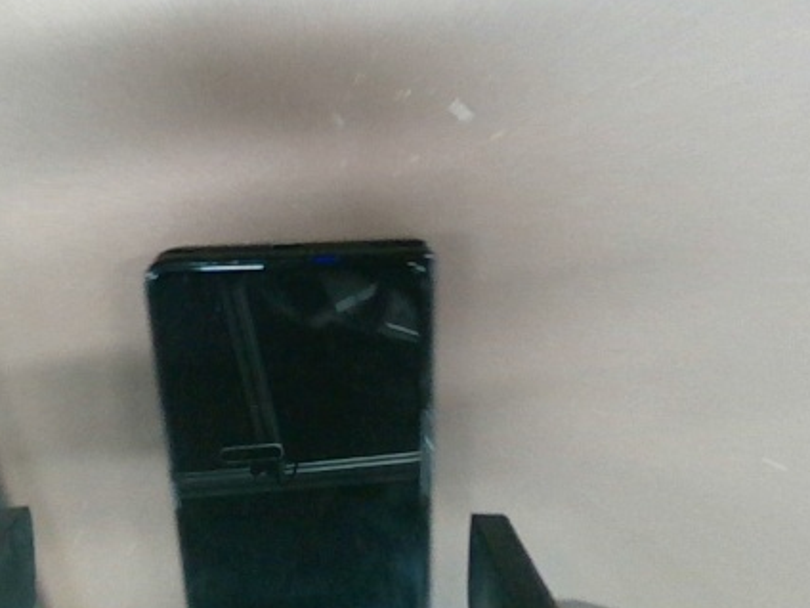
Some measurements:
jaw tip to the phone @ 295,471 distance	1.3 inches
